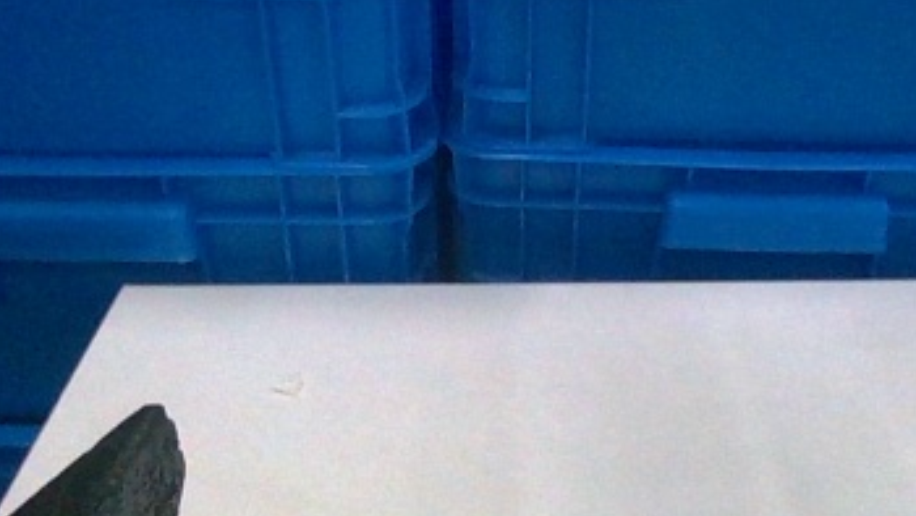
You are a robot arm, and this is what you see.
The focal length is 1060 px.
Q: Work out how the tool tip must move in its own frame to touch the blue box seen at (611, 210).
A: Right: 2.9 cm, down: 19.3 cm, forward: 36.6 cm.
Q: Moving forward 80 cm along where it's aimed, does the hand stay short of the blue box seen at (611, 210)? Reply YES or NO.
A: NO.
